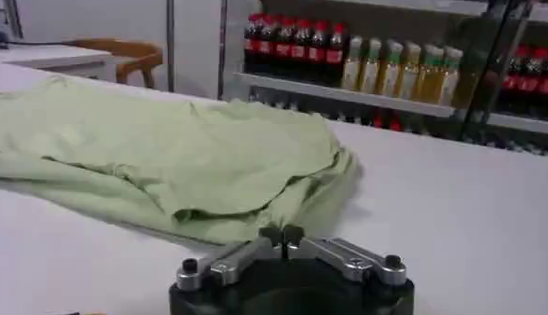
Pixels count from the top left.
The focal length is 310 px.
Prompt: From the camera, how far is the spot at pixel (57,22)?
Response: Somewhere near 214 cm.

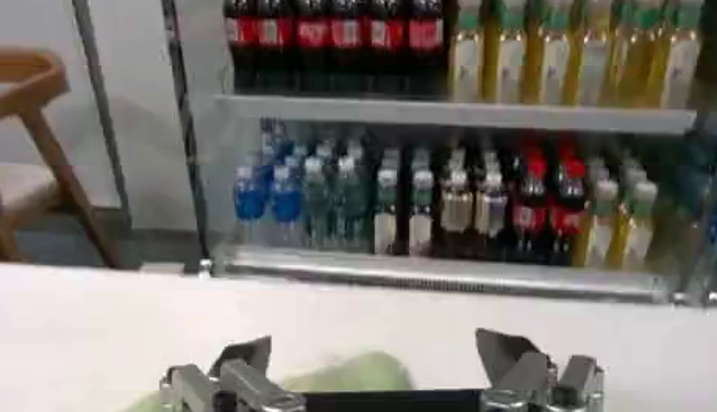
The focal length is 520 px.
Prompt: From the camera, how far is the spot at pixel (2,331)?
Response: Somewhere near 27 cm.

